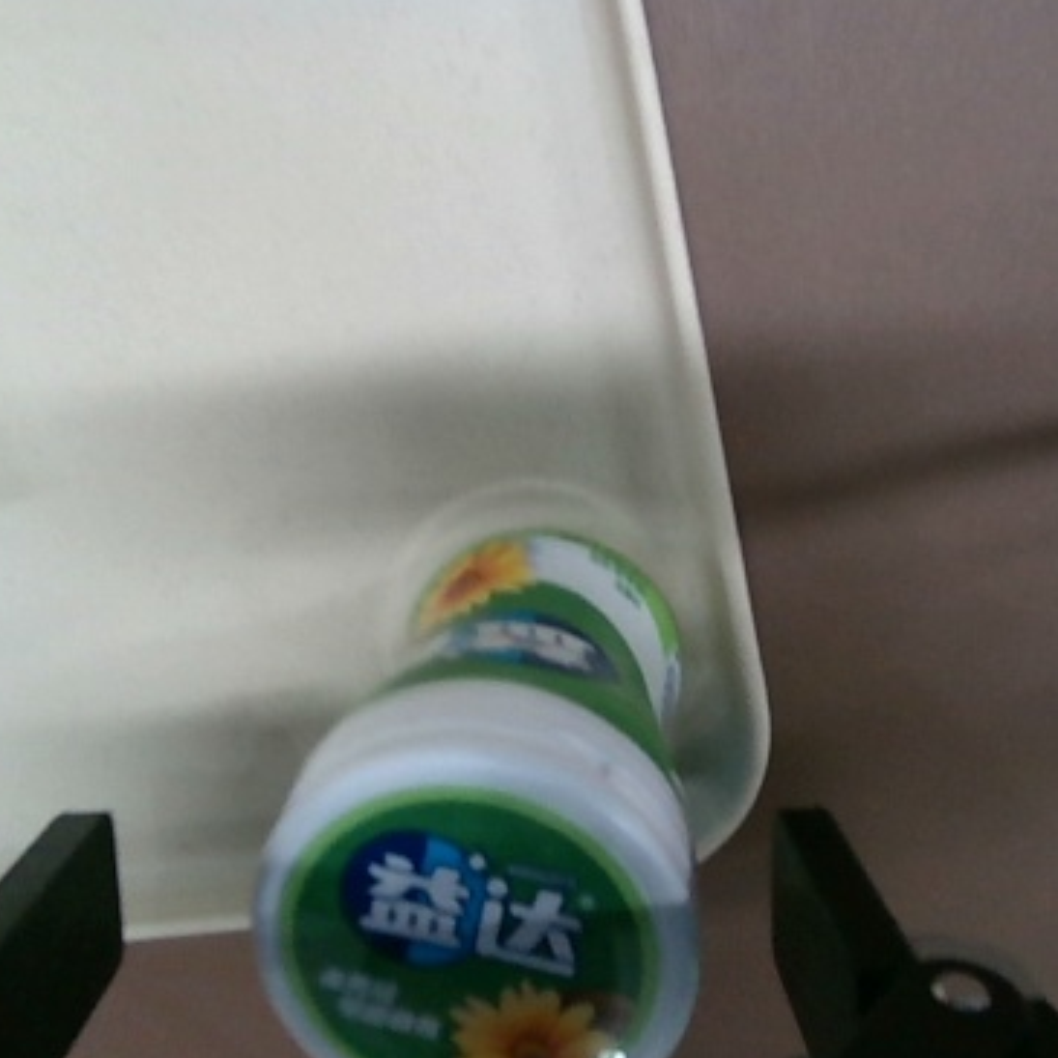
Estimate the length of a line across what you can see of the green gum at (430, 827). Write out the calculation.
Real span ≈ 4.8 cm
Opposite edges: (270, 834), (684, 817)
Span in the image = √((684 - 270)² + (834 - 817)²) = 414 px
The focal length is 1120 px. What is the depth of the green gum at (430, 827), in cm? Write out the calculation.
Distance = focal length · real span / span in the image = 1120 · 4.8 / 414 = 13.0 cm
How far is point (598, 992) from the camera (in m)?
0.12
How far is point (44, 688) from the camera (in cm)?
22.7
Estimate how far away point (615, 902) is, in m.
0.12
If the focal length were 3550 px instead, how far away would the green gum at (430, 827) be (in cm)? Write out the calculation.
Distance = focal length · real span / span in the image = 3550 · 4.8 / 414 = 41.2 cm
